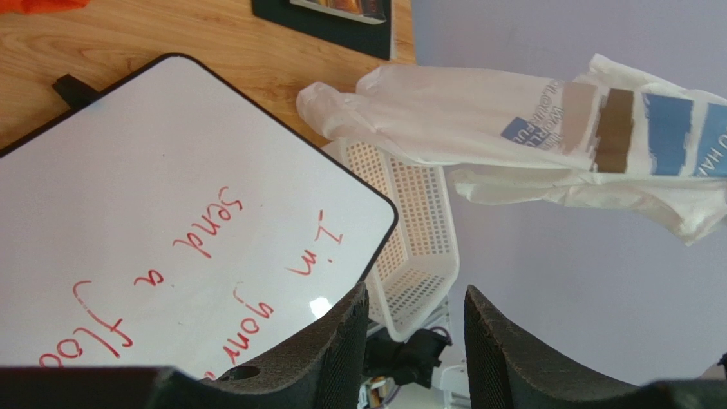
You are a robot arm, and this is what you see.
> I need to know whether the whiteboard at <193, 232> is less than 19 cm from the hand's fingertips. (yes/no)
no
